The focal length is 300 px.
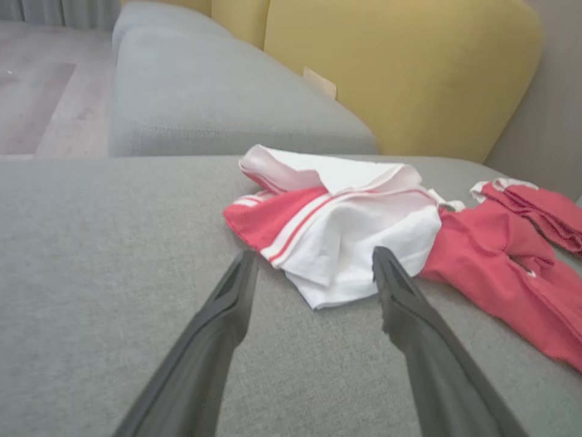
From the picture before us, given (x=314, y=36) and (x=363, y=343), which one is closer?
(x=363, y=343)

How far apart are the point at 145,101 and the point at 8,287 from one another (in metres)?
0.473

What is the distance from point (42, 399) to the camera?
13.0 cm

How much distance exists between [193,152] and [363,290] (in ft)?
1.425

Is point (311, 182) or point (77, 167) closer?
point (311, 182)

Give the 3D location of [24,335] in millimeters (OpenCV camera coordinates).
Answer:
(-135, 59, 151)

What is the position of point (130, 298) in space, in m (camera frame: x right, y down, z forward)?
(-0.094, 0.047, 0.177)

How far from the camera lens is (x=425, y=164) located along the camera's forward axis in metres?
0.499

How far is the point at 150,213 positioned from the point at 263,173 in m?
0.097

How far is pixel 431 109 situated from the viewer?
2.115ft

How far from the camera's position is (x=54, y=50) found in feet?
6.653

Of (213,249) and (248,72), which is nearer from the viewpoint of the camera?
(213,249)

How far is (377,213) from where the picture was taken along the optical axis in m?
0.210

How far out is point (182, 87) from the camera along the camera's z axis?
2.005 feet

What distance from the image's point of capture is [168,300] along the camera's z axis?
0.591 feet

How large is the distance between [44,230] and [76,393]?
0.423ft

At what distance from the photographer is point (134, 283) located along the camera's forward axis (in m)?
0.186
